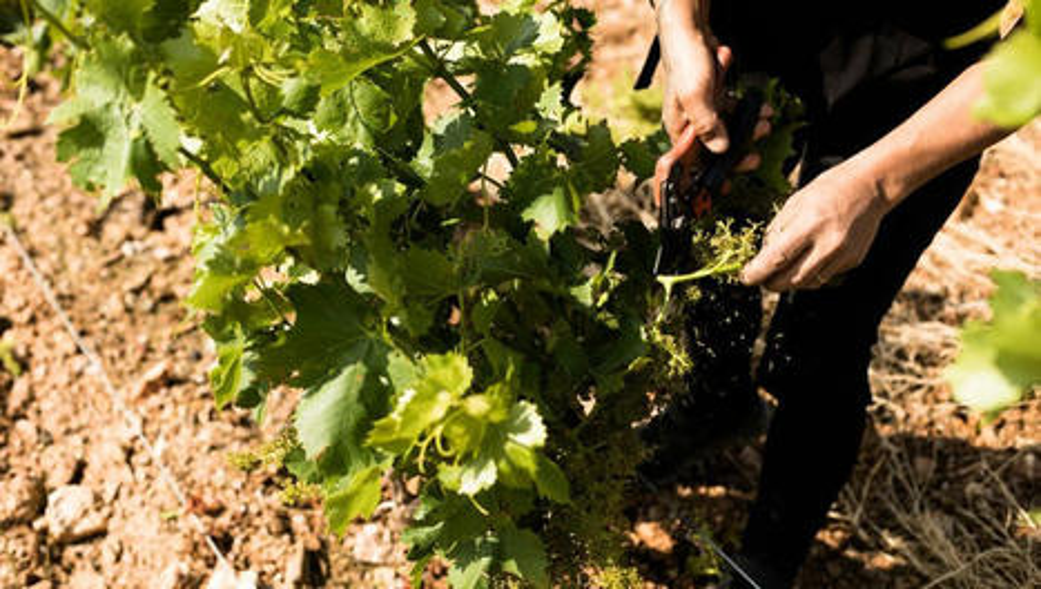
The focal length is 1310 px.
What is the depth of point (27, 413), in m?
1.753
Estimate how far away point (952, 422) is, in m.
1.902
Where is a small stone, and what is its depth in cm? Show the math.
Location: (72, 514)
Edge pixels: (47, 500), (105, 529)
Size in the image = sqrt((105 - 47)^2 + (529 - 500)^2) = 65 px
Real size ≈ 8.1 cm
Depth = focal length * real size / size in the image = 1310 * 8.1 / 65 = 163.2 cm
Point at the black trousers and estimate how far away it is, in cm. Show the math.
Location: (852, 306)
Edge pixels: (790, 578), (866, 25)
Size in the image = sqrt((866 - 790)^2 + (578 - 25)^2) = 558 px
Real size ≈ 57.7 cm
Depth = focal length * real size / size in the image = 1310 * 57.7 / 558 = 135.5 cm
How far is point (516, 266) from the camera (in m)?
1.070
